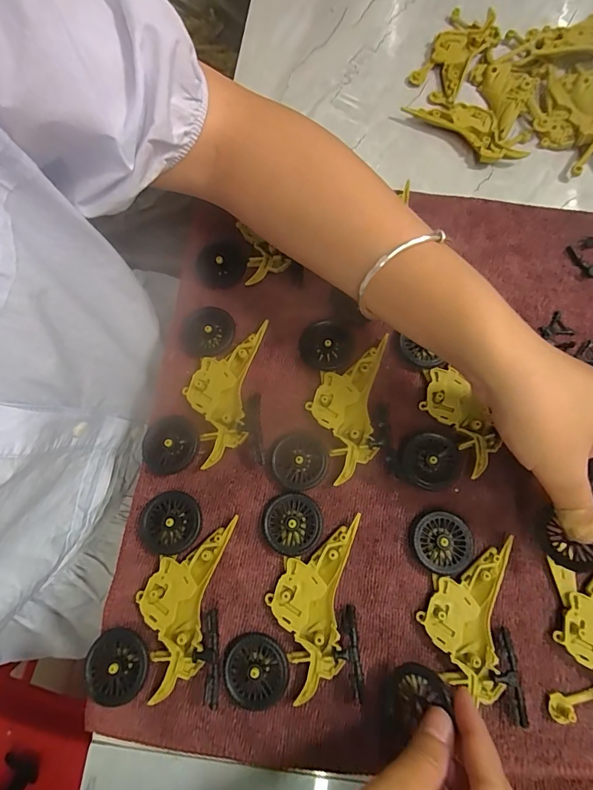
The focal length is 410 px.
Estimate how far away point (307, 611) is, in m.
0.238
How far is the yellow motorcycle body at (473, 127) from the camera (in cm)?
33.6
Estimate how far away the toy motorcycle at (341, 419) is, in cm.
27.3
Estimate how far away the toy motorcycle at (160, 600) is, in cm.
24.5
